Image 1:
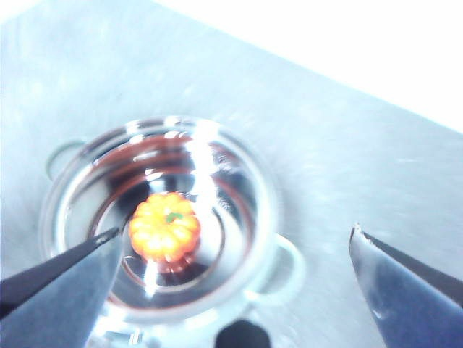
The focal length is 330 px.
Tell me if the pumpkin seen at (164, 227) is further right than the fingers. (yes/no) No
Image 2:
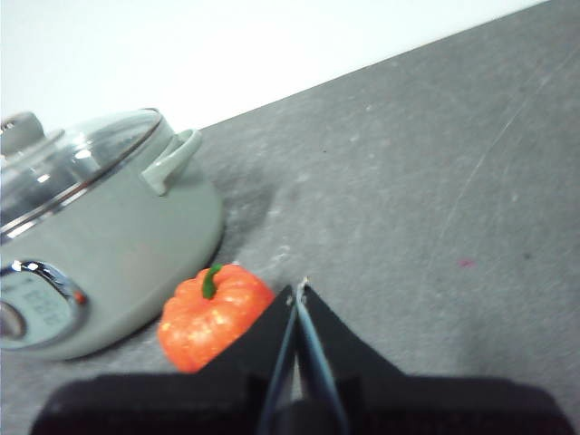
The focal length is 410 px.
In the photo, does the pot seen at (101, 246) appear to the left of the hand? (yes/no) Yes
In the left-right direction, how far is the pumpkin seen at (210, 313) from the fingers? 0.056 m left
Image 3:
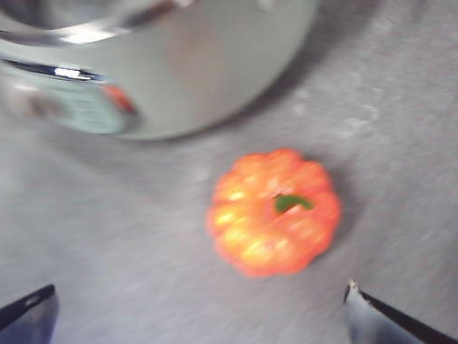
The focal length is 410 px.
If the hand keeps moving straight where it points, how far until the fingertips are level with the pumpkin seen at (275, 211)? 0.114 m
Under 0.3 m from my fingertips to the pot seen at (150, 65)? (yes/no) Yes
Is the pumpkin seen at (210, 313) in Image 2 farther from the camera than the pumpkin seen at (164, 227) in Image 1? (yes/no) No
